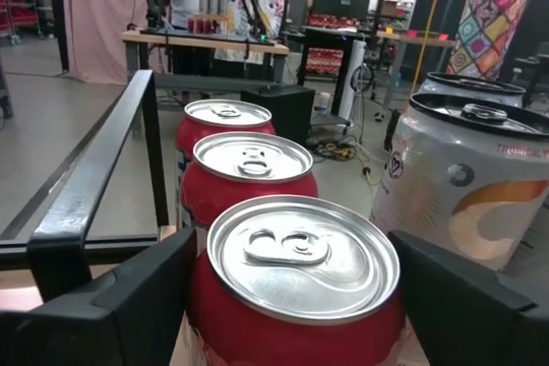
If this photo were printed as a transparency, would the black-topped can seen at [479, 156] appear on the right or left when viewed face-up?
right
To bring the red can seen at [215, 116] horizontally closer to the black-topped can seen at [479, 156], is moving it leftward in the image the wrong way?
yes
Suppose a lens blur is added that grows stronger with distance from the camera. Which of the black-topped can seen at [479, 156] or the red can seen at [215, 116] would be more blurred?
the red can
